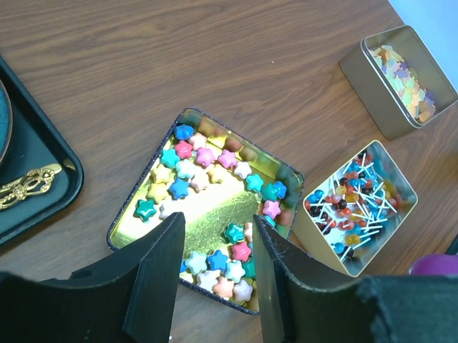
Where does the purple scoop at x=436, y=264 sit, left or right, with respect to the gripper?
right

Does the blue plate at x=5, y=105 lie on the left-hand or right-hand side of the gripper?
left

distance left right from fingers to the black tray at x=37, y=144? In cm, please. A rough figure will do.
20 centimeters to the left

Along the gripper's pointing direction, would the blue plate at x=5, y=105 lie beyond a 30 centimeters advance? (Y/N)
N

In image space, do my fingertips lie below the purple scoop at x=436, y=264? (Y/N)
N

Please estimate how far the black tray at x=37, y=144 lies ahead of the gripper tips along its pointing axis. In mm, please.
137 millimeters

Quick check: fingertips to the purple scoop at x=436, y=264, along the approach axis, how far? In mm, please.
28 millimeters

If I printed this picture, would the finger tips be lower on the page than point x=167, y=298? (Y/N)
N

